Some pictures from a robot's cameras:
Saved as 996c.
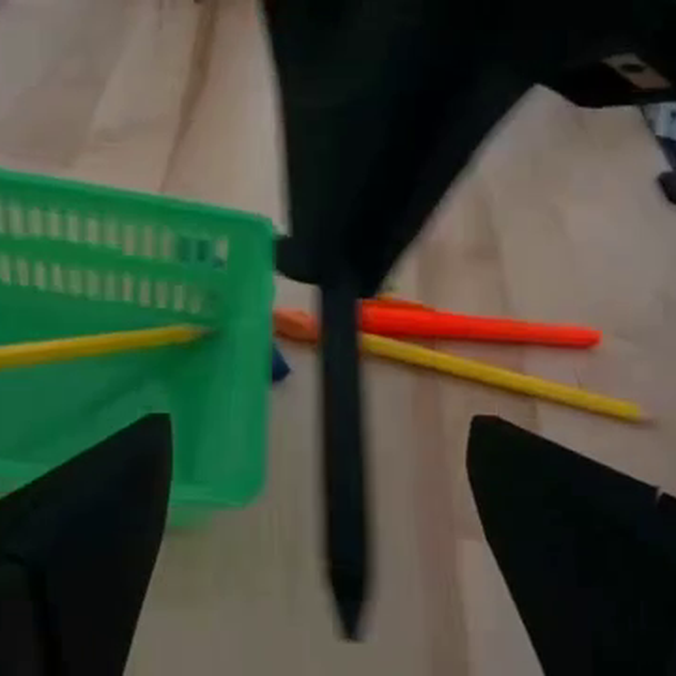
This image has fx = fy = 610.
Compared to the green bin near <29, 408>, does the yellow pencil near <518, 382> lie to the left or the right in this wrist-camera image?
right
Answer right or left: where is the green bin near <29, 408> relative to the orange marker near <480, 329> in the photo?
left
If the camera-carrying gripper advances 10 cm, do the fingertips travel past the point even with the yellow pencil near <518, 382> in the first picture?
no
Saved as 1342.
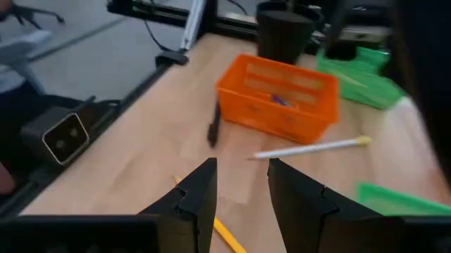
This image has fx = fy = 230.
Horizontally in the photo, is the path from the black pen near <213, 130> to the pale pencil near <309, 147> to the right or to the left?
right
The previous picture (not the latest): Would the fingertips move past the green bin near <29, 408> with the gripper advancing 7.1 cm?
no
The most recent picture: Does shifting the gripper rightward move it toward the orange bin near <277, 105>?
yes
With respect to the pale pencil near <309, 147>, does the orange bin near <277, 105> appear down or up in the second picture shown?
up
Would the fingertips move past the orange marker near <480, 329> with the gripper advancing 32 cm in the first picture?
yes
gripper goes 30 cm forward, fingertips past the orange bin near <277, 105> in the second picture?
yes
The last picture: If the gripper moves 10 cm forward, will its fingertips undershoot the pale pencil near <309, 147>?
yes
